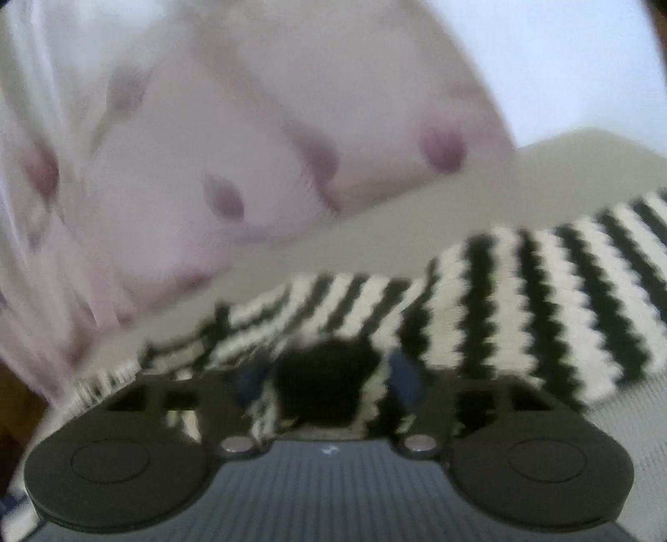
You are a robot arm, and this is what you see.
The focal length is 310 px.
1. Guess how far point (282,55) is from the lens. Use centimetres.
27.3 centimetres.
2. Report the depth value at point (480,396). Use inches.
2.8 inches.
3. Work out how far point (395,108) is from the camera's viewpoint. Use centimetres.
31.9 centimetres.
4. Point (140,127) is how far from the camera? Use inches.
13.7 inches.
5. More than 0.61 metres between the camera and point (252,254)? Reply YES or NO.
NO.
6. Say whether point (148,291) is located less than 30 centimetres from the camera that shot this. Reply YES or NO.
NO.
